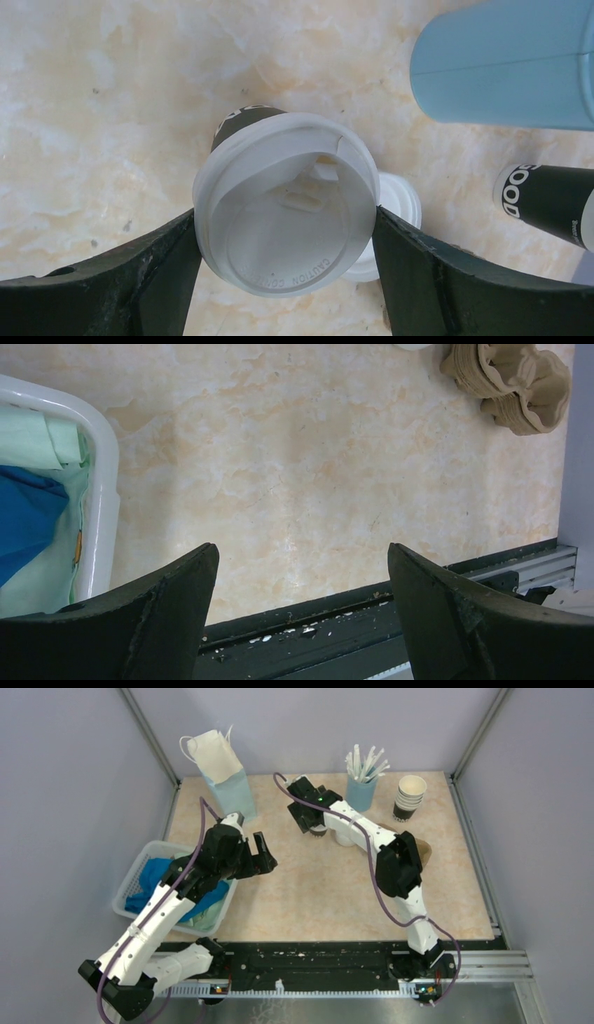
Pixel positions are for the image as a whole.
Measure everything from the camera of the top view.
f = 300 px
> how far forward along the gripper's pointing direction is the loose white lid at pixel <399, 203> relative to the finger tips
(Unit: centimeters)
7 cm
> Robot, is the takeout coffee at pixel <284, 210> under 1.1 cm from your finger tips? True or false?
false
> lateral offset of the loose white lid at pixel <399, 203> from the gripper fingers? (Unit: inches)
right 4 in
